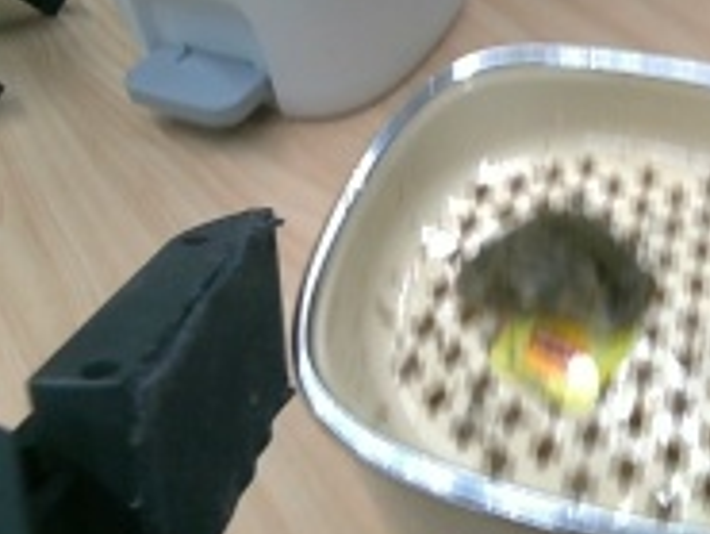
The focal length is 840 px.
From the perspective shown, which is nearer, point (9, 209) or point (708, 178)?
point (708, 178)

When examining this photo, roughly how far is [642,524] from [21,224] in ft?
1.113

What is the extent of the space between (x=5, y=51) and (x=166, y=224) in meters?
0.190

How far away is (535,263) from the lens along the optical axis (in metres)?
0.209

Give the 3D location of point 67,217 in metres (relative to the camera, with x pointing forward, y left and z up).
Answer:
(0.413, 0.130, 0.024)

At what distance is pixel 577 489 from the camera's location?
181 millimetres

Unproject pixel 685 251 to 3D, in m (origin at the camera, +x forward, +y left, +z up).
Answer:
(0.216, -0.089, 0.004)

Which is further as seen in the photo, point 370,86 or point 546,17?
point 546,17

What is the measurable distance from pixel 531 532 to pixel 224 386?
99 mm

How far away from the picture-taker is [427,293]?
8.60 inches

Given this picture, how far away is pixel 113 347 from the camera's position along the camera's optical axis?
70mm

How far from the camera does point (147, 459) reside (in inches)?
2.64

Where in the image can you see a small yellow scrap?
(550,359)

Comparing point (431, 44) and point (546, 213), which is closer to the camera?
point (546, 213)

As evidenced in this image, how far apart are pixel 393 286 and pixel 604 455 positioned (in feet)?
0.224

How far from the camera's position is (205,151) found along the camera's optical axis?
1.412 feet

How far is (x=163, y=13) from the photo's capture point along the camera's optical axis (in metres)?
0.426

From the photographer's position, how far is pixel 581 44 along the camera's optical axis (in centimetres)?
45.0
